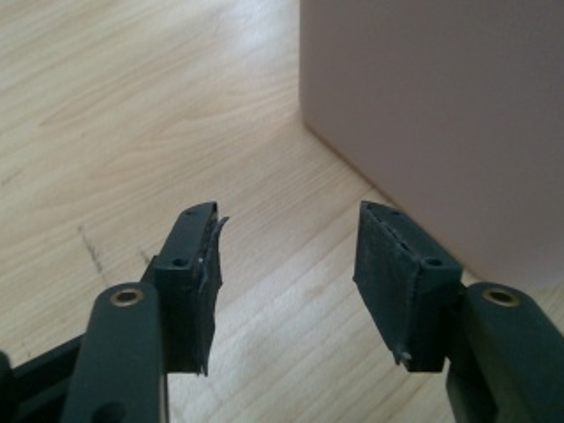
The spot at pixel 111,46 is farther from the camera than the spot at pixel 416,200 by 7 centimeters.
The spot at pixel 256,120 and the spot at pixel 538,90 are 14 centimeters apart.
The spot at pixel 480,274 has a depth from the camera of 17 centimeters.
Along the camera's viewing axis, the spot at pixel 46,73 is 24 centimeters out.
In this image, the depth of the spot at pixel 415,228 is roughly 9 centimeters.
